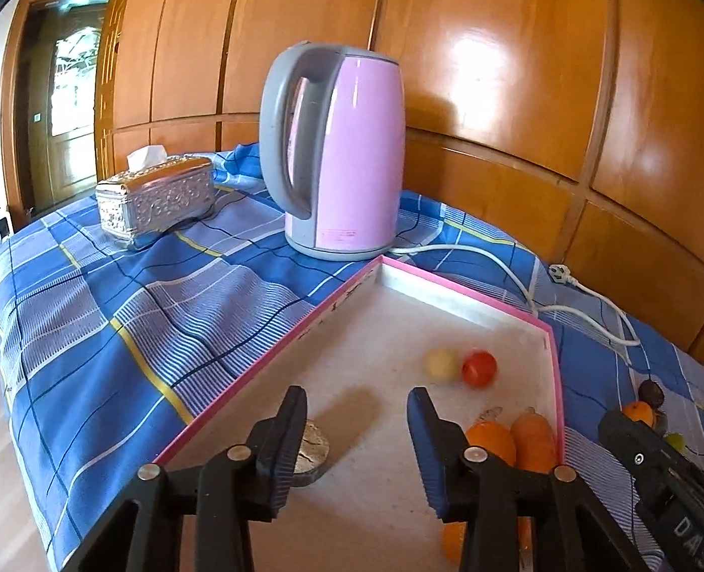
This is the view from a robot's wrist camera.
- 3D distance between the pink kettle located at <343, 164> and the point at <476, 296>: 18.2 cm.
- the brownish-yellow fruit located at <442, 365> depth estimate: 21.6 cm.
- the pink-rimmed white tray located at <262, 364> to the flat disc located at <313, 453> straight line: 6.1 cm.
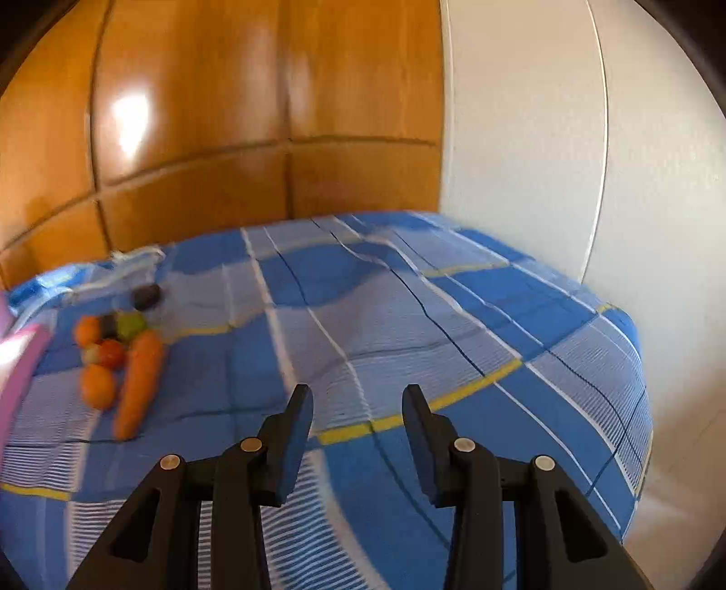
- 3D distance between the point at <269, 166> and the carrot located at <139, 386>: 44.5 cm.
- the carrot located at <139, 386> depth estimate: 14.6 cm.
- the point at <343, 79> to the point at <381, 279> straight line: 43.5 cm.
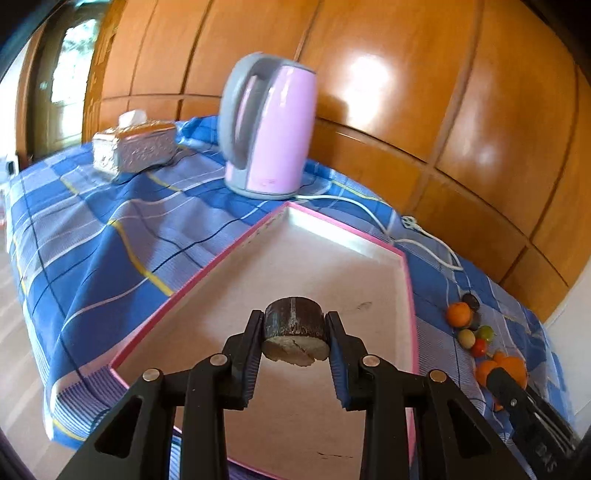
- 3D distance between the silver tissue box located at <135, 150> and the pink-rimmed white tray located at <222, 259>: 32.5 cm.
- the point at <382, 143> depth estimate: 44.4 cm.
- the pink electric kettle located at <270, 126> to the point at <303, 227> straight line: 16.2 cm.
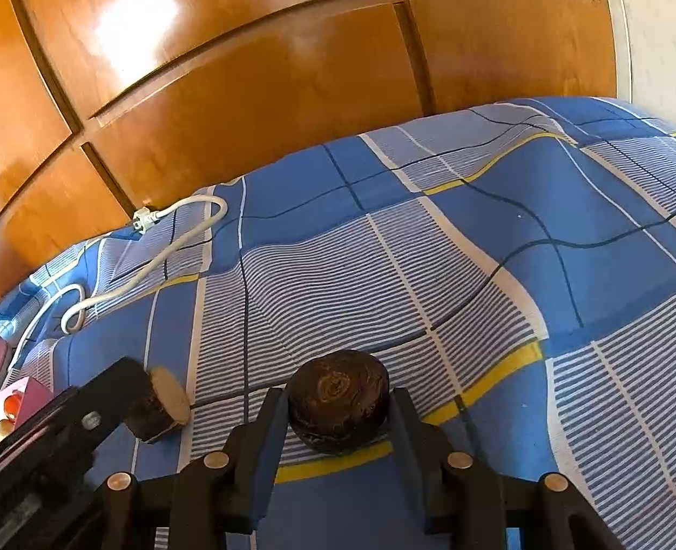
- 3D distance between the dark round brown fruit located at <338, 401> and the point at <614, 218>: 19.6 cm.
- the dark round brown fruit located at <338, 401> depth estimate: 10.8 cm.
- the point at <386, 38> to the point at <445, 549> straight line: 41.0 cm.
